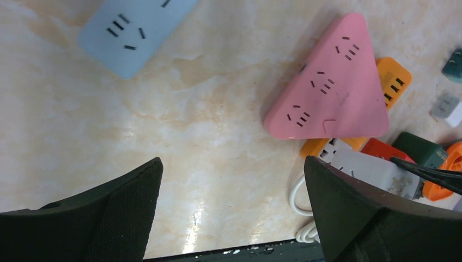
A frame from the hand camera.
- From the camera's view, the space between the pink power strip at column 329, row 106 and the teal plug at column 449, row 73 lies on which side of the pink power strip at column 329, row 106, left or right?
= right
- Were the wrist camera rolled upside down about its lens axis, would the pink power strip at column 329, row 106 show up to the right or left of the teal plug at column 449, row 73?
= right
